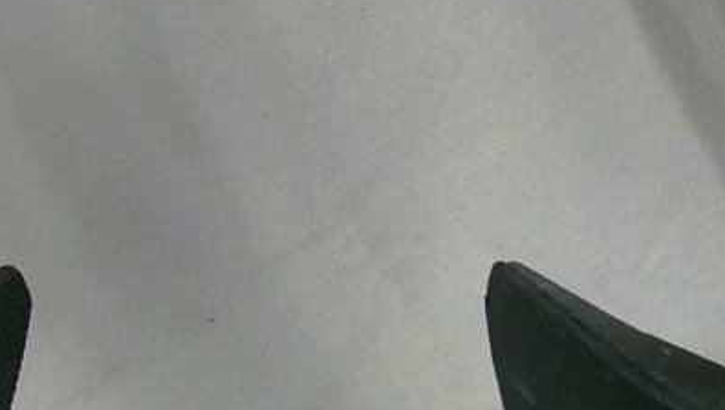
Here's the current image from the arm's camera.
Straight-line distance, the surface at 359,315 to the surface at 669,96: 4.8 inches.
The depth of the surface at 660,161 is 10.7 inches.
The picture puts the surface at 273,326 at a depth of 10.7 inches.
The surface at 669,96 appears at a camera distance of 10.5 inches.
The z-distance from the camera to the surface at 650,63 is 10.4 inches.
